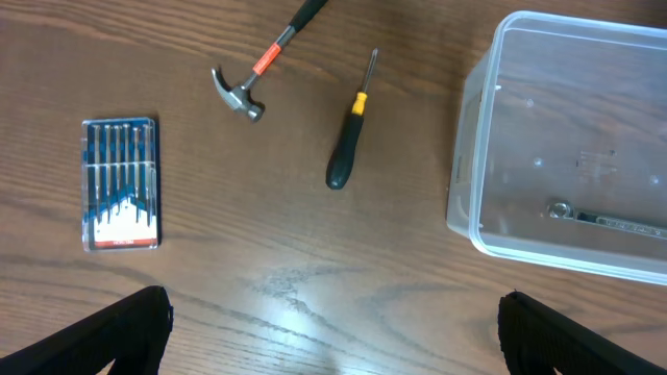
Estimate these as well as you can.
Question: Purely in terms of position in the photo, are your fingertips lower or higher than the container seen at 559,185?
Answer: lower

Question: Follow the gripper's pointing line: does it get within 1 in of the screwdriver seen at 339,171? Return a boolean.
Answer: false

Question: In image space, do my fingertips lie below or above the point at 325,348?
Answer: above

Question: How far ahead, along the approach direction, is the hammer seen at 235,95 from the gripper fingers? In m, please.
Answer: approx. 0.278 m

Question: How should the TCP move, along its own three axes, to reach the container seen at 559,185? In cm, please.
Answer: right: 22.6 cm, down: 7.6 cm, forward: 23.7 cm

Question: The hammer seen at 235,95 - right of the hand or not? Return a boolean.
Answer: false

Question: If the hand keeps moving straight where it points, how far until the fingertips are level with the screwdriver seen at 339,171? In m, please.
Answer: approx. 0.235 m

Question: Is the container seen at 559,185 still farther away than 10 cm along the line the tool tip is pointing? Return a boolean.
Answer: true

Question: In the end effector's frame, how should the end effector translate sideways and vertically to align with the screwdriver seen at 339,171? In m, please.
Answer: right: 0.003 m, down: 0.060 m

